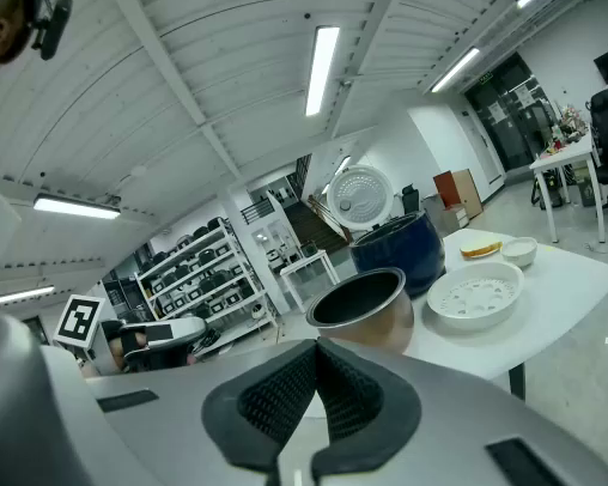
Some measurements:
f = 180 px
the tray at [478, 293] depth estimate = 0.3 meters
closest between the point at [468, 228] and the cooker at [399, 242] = The cooker at [399, 242]
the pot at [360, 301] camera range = 0.5 meters
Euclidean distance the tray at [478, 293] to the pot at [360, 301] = 0.3 meters
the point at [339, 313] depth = 0.5 meters
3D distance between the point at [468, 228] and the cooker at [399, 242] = 3.1 meters
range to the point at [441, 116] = 2.6 meters
